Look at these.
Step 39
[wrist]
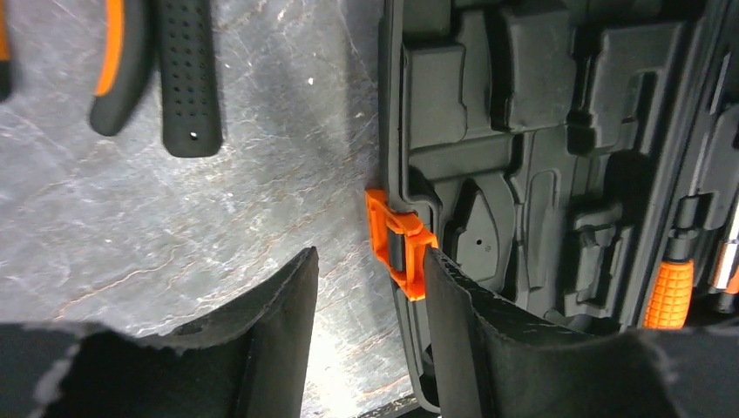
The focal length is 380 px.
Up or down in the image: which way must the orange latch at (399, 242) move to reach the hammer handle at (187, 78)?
up
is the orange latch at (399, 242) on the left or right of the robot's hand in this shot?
right
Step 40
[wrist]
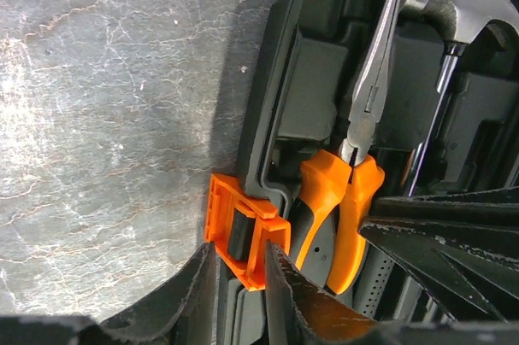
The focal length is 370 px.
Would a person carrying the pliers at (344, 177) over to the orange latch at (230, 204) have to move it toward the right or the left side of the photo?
left
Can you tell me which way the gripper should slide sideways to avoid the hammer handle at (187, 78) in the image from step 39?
right
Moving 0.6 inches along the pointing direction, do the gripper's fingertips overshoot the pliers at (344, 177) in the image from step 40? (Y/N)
N
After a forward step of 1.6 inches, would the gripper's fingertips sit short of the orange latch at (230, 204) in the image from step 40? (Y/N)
N
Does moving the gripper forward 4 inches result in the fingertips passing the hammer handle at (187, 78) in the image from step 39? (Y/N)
Y
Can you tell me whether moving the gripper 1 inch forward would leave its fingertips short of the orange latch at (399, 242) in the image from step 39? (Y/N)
N
